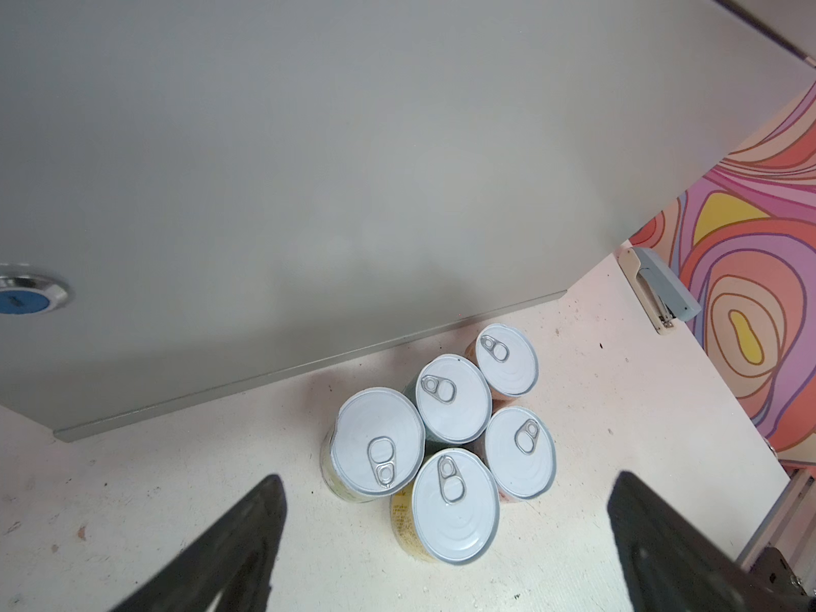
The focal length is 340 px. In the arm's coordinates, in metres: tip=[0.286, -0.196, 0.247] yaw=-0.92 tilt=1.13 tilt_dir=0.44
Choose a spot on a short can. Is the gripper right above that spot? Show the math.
Short can: at (371, 455)
Spot straight below the gripper: (322, 540)
Offset right in the image ≈ 0.017 m
Offset up in the image ≈ 0.047 m
Image right, in the arm's axes = (cos(yaw), sin(yaw)) = (cos(-0.92), sin(-0.92)) = (0.606, -0.796)
Image up, in the arm's axes = (-sin(yaw), cos(yaw)) = (0.796, 0.606)
Move = offset right × image right + offset up × image up = 0.017 × (0.606, -0.796) + 0.047 × (0.796, 0.606) = (0.048, 0.015) m
New position = tip + move = (0.286, -0.196) + (0.048, 0.015) = (0.334, -0.181) m
Length of the move = √(0.048² + 0.015²) = 0.050 m
Lined up (within 0.02 m)? 0.050 ≥ 0.02, so no
